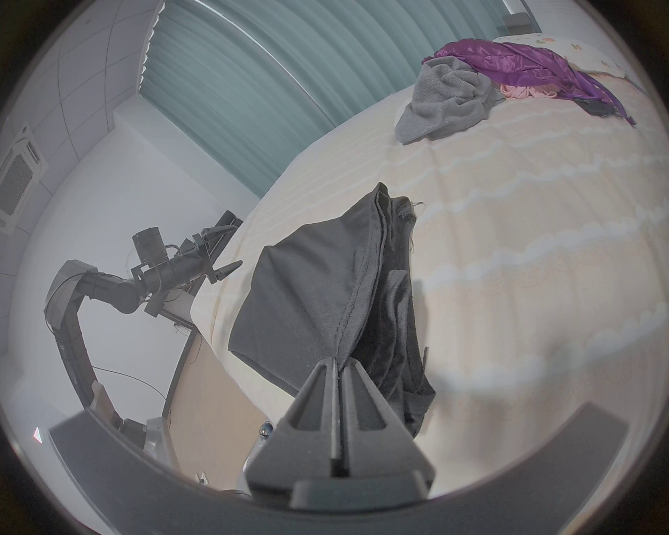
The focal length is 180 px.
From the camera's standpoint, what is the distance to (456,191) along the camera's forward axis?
163 millimetres

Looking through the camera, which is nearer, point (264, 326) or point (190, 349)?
point (264, 326)

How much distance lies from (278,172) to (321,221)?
2.072 metres

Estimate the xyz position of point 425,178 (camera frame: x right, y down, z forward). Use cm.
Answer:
(11.8, -11.7, 20.5)

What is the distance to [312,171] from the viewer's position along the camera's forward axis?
622 millimetres

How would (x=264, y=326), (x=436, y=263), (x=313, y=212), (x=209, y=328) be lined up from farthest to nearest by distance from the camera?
(x=209, y=328) > (x=313, y=212) > (x=264, y=326) > (x=436, y=263)

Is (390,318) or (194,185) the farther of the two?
(194,185)

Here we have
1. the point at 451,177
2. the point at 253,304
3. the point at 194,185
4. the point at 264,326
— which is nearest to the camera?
the point at 451,177

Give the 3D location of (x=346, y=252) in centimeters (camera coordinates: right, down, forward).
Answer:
(1.4, -1.8, 20.9)

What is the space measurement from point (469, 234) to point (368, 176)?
232mm

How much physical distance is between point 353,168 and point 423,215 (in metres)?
0.276

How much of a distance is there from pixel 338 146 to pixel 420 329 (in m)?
0.734

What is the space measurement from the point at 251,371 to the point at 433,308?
0.792 ft

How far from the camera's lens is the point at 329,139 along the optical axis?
899 mm

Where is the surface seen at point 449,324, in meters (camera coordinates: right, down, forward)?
(0.081, 0.040, 0.110)

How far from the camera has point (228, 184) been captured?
2.135 metres

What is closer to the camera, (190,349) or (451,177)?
(451,177)

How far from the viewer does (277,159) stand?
1.812 metres

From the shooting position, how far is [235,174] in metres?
2.166

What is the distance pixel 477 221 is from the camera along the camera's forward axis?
0.131 meters

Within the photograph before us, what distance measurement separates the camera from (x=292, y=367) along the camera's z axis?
16.4 centimetres

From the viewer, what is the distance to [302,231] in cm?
29.5

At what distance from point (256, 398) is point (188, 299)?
2.573m
